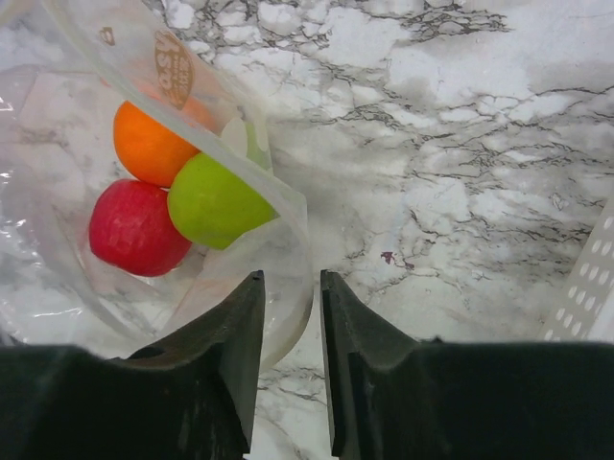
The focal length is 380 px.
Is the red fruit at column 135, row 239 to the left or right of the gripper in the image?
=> left
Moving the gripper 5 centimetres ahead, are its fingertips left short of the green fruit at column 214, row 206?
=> Yes.
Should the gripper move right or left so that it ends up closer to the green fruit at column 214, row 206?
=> left
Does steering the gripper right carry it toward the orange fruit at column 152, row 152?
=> No.
